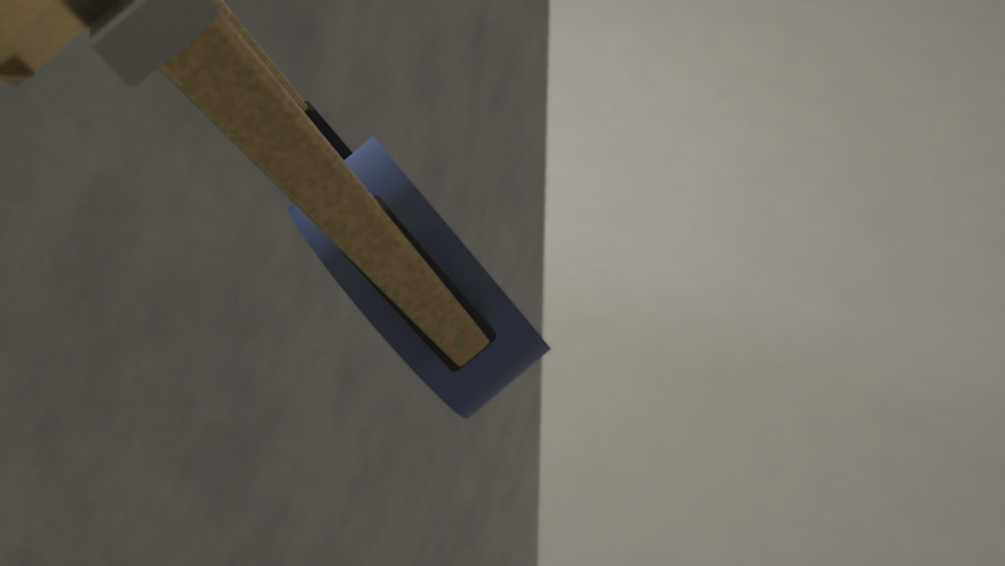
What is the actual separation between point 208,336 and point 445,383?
0.958ft

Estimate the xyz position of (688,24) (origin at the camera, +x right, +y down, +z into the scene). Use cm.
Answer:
(35.7, -49.7, 221.0)

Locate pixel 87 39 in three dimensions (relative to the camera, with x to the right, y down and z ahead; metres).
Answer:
(-0.125, -0.074, 0.347)

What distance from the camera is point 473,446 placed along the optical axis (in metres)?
0.843

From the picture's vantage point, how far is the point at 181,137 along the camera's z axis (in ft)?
1.330

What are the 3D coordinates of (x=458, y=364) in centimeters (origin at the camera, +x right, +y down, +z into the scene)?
(-0.7, 1.2, 17.4)

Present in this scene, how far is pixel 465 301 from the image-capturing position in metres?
0.171

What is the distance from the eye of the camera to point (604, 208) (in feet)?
5.844

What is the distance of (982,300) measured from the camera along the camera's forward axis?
1.618 meters

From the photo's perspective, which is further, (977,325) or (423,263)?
(977,325)

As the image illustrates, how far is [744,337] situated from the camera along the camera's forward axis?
5.139 feet

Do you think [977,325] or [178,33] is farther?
[977,325]

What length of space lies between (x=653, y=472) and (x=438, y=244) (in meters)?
1.252

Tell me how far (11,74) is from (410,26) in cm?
46.1

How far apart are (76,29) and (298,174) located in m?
0.039

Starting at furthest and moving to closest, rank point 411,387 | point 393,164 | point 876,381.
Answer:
1. point 876,381
2. point 411,387
3. point 393,164

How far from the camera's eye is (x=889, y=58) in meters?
2.109

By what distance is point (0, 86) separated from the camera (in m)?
0.319

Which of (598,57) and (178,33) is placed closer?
(178,33)

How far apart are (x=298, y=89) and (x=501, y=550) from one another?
622 millimetres

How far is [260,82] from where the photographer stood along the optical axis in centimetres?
13.9

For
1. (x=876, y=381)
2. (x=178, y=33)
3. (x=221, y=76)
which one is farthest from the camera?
(x=876, y=381)

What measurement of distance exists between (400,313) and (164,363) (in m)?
0.287
